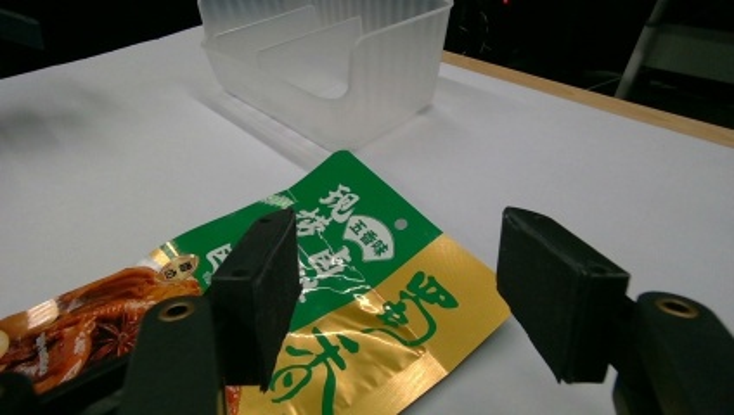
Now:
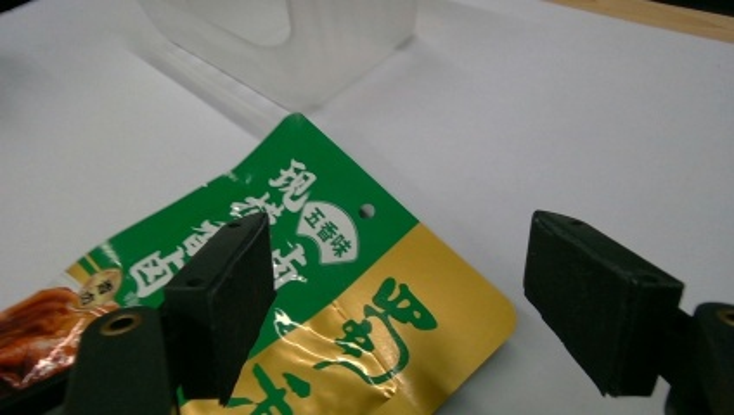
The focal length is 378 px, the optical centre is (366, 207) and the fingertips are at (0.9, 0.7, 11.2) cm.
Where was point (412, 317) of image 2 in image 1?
[438, 300]
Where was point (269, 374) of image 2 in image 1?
[325, 335]
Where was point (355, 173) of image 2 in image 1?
[392, 196]
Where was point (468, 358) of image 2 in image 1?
[481, 329]
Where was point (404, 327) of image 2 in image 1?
[432, 306]
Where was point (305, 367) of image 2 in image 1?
[354, 332]
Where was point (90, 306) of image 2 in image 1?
[174, 280]
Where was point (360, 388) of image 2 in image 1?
[398, 348]
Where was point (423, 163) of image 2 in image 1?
[441, 196]
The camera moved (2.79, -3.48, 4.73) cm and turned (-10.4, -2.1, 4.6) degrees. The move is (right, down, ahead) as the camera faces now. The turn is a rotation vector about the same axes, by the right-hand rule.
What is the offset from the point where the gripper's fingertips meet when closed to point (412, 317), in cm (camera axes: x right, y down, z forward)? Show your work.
Same point in image 1: (438, 300)
Lens distortion: small
With the camera's turn undone = (438, 300) rotated by (10.4, 2.1, -4.6) degrees = (455, 224)
Parallax in y = 224 − 317 = -93 px
Pixels from centre = 224 − 207 = 17 px
Depth = (focal length × move down − pixels from centre × move ahead) ÷ parallax = (378 × (-3.48) − 17 × 4.73) ÷ (-93) = (-1315.44 − 80.41) ÷ (-93) = -1395.85 ÷ (-93) = 15.0 cm
Right of the camera = (x − centre x) × depth ÷ focal length = (412 − 366) × 15.0 ÷ 378 = 1.8 cm
Down from the camera = (y − centre y) × depth ÷ focal length = (317 − 207) × 15.0 ÷ 378 = 4.4 cm
From the fingertips = (right, down, depth) − fingertips = (1.8, 4.4, 15.0) − (0.9, 0.7, 11.2) = (0.9, 3.7, 3.8) cm
Between the fingers? no
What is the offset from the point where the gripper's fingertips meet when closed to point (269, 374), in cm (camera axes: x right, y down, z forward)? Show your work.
Same point in image 1: (325, 335)
Lens distortion: small
With the camera's turn undone = (325, 335) rotated by (10.4, 2.1, -4.6) degrees = (348, 264)
Parallax in y = 264 − 374 = -110 px
Pixels from centre = 264 − 207 = 57 px
Depth = (focal length × move down − pixels from centre × move ahead) ÷ parallax = (378 × (-3.48) − 57 × 4.73) ÷ (-110) = (-1315.44 − 269.61) ÷ (-110) = -1585.05 ÷ (-110) = 14.4 cm
Right of the camera = (x − centre x) × depth ÷ focal length = (269 − 366) × 14.4 ÷ 378 = -3.7 cm
Down from the camera = (y − centre y) × depth ÷ focal length = (374 − 207) × 14.4 ÷ 378 = 6.4 cm
From the fingertips = (right, down, depth) − fingertips = (-3.7, 6.4, 14.4) − (0.9, 0.7, 11.2) = (-4.6, 5.7, 3.2) cm
Between the fingers? no
